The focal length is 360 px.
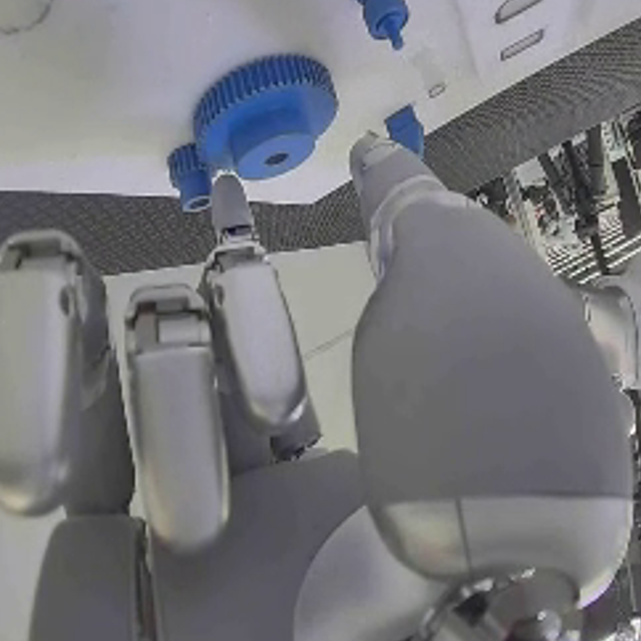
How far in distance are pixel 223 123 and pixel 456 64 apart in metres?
0.121

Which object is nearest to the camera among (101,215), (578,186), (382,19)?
(382,19)

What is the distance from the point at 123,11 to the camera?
0.227ft

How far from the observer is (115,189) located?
15.8 cm

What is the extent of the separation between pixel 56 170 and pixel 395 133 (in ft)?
0.571

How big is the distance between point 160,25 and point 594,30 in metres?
0.237

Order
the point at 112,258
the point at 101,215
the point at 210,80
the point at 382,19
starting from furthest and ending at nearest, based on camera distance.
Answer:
1. the point at 112,258
2. the point at 101,215
3. the point at 210,80
4. the point at 382,19

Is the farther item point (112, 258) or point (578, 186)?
point (578, 186)

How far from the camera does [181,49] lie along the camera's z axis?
0.298ft

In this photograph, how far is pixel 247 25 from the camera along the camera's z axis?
0.092m

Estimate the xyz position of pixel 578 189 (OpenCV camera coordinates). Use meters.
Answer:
(0.531, -0.197, 0.598)

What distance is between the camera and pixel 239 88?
111mm

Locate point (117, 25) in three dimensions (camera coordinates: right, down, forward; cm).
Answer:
(-5.5, -6.0, 7.2)

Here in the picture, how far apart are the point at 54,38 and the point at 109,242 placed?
0.187 m

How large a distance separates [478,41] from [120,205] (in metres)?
0.205

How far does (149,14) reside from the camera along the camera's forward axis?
0.243 ft

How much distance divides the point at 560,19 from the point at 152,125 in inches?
7.73

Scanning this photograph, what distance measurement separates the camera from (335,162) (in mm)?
240

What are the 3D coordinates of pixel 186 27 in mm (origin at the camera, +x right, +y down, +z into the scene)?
(-39, -65, 84)

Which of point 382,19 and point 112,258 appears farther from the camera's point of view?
point 112,258

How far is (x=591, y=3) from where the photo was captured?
11.9cm

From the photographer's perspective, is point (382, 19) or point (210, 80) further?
point (210, 80)

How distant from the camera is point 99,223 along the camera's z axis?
20.0 cm
